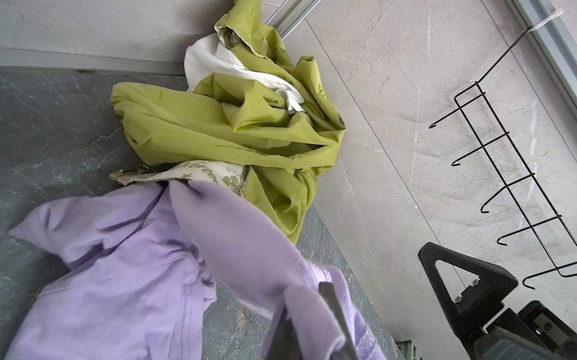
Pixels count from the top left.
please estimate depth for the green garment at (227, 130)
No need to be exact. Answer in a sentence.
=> It's roughly 0.31 meters from the lens.
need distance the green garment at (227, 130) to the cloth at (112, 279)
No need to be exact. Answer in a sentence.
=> It's about 0.17 meters.
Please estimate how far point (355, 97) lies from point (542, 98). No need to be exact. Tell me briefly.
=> Roughly 0.31 meters in a straight line.
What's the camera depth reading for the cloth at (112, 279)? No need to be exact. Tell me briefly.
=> About 0.21 meters from the camera.
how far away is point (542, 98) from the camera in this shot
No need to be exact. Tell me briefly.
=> About 0.35 meters from the camera.
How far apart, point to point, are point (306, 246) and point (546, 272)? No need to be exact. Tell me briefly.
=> Close to 0.43 meters.
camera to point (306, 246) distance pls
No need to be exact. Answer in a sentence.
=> It's 0.47 meters away.
